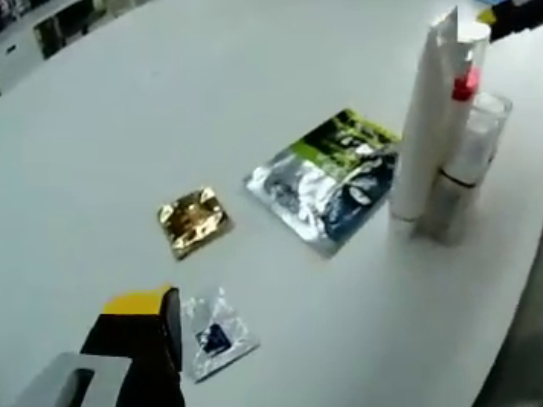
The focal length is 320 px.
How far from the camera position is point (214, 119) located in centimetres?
39.6

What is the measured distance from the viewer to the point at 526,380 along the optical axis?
0.161m

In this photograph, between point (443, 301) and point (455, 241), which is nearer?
point (443, 301)

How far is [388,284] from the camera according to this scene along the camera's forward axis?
0.235 metres

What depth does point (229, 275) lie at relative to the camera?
266 mm

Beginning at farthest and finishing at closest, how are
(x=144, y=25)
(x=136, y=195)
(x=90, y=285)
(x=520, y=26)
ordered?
(x=144, y=25), (x=136, y=195), (x=90, y=285), (x=520, y=26)

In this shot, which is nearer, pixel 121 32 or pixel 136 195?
pixel 136 195

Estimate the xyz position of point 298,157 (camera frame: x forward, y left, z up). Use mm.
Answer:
(329, -27, 47)

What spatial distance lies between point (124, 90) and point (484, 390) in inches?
23.96

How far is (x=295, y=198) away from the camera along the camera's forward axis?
0.299m

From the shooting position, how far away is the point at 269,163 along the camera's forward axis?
0.332 metres

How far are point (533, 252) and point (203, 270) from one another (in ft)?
0.947

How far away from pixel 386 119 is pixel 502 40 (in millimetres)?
383

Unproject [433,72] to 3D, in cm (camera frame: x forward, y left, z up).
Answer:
(12.6, -7.4, 6.0)

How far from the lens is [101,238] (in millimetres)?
309

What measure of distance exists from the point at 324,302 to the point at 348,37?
45.5 cm

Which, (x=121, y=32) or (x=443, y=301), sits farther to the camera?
(x=121, y=32)

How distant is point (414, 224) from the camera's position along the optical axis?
9.24 inches

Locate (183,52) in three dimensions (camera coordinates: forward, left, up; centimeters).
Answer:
(54.5, 17.8, 26.9)

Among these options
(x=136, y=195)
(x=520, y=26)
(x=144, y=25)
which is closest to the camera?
(x=520, y=26)

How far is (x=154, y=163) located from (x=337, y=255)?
0.235 metres

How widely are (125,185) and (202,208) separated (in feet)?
0.367

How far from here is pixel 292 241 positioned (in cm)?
27.5
